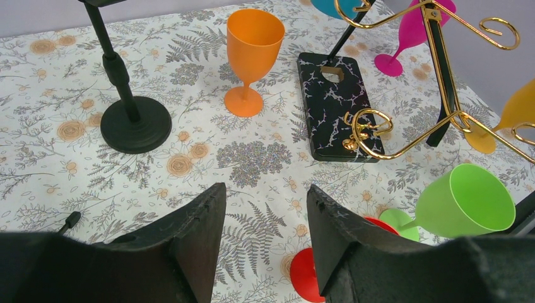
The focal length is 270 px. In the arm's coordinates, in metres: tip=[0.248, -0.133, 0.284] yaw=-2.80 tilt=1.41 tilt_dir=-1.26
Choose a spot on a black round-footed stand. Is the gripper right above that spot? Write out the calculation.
Black round-footed stand: at (136, 123)
Where the gripper would land: (231, 265)
Error right in the picture ≈ -0.171 m
Error up in the picture ≈ 0.208 m
Picture right, in the arm's axes = (cos(yaw), sin(yaw)) = (cos(-2.80), sin(-2.80)) = (-0.942, -0.335)
Picture up, in the arm's axes = (-sin(yaw), cos(yaw)) = (0.335, -0.942)
Move = error right × picture right + error up × picture up = -0.171 × (-0.942, -0.335) + 0.208 × (0.335, -0.942) = (0.231, -0.139) m
New position = tip + move = (0.248, -0.133) + (0.231, -0.139) = (0.479, -0.272) m
Distance to move = √(0.231² + (-0.139)²) = 0.270 m
Lined up (within 0.02 m)? 0.270 ≥ 0.02, so no
